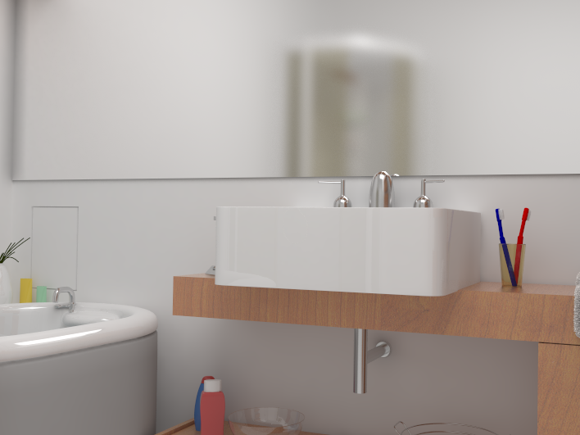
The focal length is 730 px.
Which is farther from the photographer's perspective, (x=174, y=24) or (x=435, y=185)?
(x=174, y=24)

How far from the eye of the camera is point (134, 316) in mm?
2414

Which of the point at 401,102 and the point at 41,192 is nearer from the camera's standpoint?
the point at 401,102

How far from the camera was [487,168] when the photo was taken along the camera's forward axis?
224 centimetres

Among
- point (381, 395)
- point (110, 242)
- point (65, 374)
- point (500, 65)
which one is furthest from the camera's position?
point (110, 242)

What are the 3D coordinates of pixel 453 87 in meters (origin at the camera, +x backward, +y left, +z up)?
(-2.29, -0.52, 0.42)

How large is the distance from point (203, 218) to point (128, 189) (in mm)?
355

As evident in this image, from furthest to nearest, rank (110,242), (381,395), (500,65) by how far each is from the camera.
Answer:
1. (110,242)
2. (381,395)
3. (500,65)

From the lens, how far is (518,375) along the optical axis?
7.22 feet

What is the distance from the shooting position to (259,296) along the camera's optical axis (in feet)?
7.15

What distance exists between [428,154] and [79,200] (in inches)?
56.1

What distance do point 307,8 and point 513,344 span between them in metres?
1.31

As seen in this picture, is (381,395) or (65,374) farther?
(381,395)

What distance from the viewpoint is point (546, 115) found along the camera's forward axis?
2.17m

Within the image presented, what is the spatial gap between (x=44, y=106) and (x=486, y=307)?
1994mm

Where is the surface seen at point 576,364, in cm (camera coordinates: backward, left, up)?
(-180, -72, -37)

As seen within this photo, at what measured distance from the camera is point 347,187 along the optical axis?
2.45 metres

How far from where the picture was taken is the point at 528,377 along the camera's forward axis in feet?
7.18

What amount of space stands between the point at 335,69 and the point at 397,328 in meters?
0.95

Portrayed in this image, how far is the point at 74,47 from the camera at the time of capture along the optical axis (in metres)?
2.94

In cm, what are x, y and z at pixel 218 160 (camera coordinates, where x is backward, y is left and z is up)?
(-265, 26, 21)

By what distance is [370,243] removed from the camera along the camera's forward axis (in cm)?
184

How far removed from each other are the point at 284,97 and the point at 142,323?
905 millimetres
